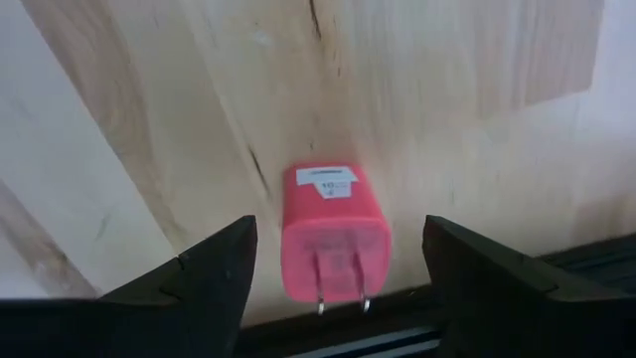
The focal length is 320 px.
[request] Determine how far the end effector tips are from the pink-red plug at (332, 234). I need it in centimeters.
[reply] 1.5 centimeters.
